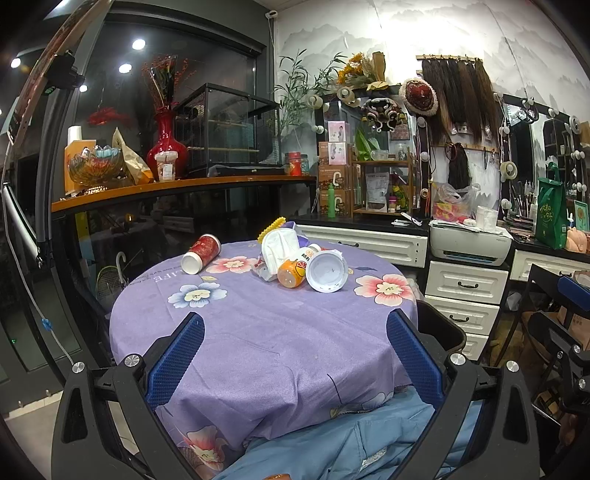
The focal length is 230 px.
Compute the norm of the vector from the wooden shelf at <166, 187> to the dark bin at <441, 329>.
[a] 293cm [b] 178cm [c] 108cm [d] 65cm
c

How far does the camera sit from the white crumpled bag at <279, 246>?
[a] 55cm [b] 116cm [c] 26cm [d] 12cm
a

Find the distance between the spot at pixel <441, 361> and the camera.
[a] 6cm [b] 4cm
a

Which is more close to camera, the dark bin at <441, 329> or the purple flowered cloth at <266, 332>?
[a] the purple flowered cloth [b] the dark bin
a

